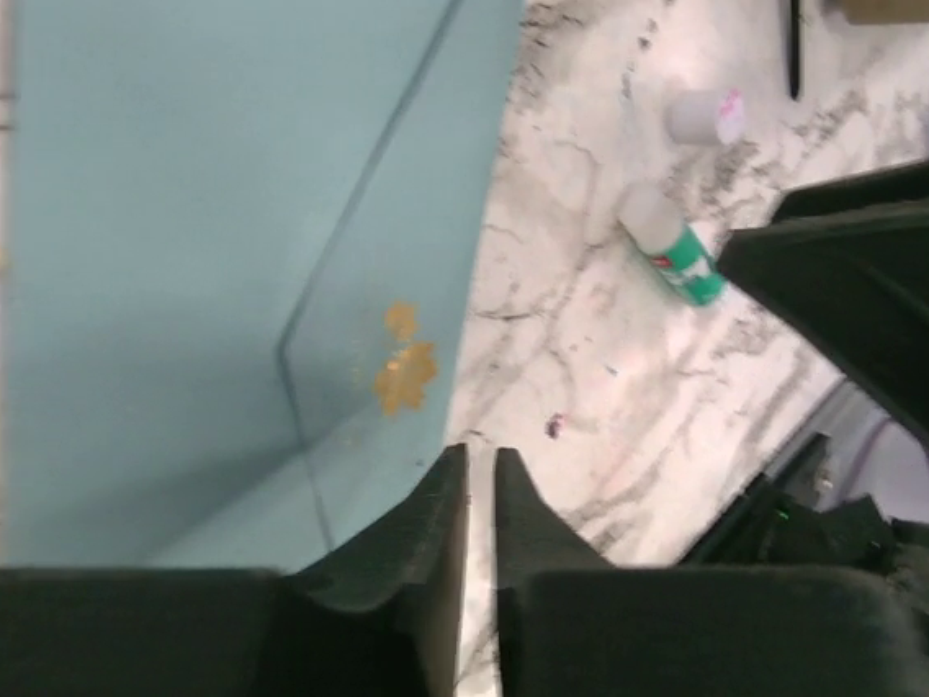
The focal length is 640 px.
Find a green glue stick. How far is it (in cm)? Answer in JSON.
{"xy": [653, 218], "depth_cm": 23.1}
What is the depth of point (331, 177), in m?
0.15
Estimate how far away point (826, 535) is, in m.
0.41
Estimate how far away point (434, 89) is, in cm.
16.3
